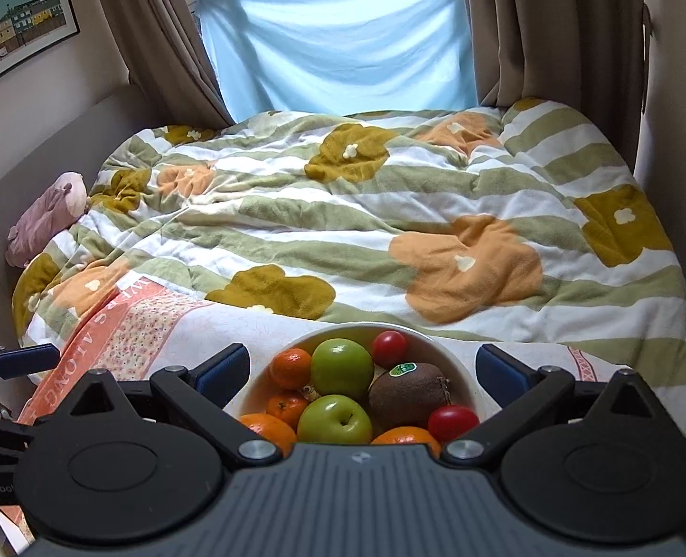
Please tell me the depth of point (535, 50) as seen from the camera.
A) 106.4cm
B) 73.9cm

B) 73.9cm

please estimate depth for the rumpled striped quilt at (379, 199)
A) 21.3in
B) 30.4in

B) 30.4in

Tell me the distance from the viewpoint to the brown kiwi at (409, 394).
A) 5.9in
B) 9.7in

B) 9.7in

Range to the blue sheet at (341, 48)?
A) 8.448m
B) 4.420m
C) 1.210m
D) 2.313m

C) 1.210m

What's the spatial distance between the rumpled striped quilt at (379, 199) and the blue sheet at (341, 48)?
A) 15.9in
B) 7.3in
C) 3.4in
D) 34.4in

D) 34.4in

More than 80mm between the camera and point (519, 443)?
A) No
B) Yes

A) No

